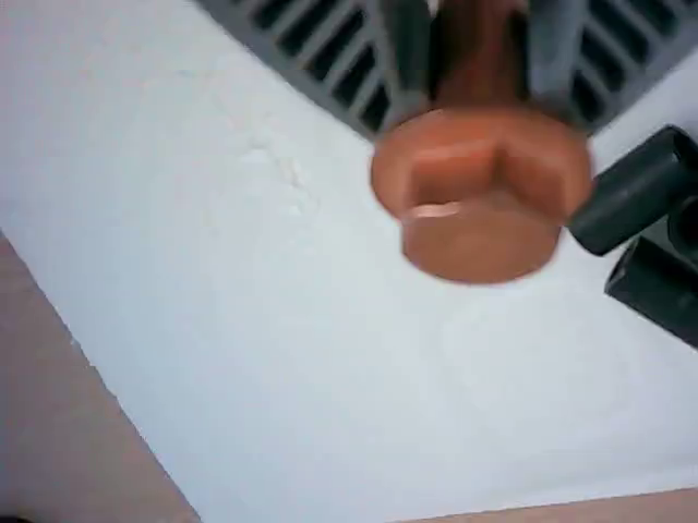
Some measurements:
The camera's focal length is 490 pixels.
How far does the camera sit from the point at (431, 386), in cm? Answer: 26.1 centimeters
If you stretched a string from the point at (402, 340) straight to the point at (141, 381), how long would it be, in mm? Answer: 133 millimeters
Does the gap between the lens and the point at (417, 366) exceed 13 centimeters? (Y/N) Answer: Y
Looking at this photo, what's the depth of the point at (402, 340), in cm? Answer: 26.1 centimeters
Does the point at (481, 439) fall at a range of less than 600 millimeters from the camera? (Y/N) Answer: Y
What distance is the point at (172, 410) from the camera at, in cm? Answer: 24.1 centimeters
